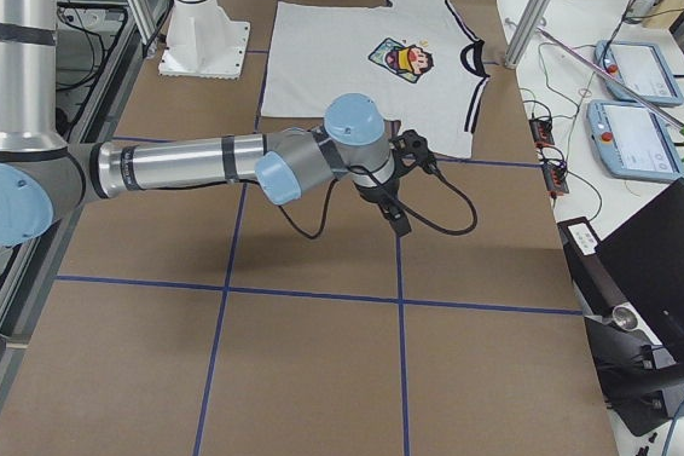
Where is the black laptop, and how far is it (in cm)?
(642, 276), 90.3 cm
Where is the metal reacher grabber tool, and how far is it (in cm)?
(616, 81), 148.5 cm
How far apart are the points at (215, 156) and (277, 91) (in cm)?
67.5
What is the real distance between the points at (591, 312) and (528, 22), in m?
0.799
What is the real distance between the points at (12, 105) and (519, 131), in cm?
122.1
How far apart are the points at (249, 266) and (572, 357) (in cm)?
72.4
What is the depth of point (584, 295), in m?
1.101
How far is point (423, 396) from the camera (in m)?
0.897
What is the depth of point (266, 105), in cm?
133.8
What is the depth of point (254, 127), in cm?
129.9
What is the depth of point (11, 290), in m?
1.766
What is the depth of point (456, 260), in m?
1.062
